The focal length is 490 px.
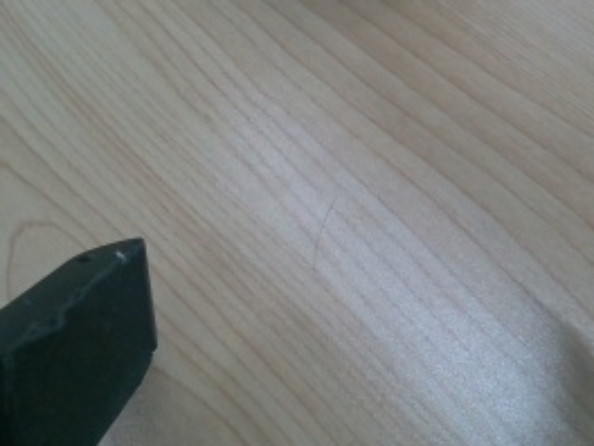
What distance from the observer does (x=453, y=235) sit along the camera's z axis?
12.0 cm

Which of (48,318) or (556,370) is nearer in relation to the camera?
(48,318)

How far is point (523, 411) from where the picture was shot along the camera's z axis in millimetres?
98

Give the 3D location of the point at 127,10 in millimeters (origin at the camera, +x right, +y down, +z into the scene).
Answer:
(-60, -76, 181)

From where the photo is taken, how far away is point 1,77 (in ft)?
0.56

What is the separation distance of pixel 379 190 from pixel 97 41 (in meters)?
0.11

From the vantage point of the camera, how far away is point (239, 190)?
0.14m

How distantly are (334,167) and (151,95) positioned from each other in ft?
0.21

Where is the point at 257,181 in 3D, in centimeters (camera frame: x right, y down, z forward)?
(-1.0, -1.1, 13.7)

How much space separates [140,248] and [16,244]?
0.224ft

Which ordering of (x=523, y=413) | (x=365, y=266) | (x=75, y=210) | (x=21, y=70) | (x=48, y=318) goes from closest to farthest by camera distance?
(x=48, y=318) < (x=523, y=413) < (x=365, y=266) < (x=75, y=210) < (x=21, y=70)

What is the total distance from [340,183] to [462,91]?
49mm

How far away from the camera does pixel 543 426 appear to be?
0.10m

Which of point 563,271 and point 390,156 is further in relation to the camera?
point 390,156

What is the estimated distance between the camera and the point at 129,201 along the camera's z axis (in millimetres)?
139

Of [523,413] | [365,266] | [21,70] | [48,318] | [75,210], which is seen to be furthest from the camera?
[21,70]

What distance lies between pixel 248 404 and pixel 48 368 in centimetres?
5.2

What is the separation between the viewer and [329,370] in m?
0.11

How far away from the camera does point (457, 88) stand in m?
0.14

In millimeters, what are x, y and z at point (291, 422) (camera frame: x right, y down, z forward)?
(-1, 42, 104)

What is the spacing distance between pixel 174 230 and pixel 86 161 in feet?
0.13

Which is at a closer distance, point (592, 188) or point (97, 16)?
point (592, 188)

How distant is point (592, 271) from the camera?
111 mm
